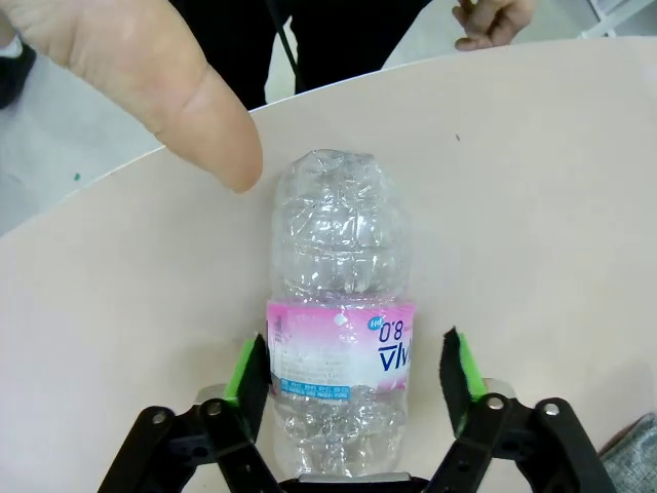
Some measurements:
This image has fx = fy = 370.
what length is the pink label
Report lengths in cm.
5.1
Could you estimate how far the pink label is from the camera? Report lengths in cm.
12.1
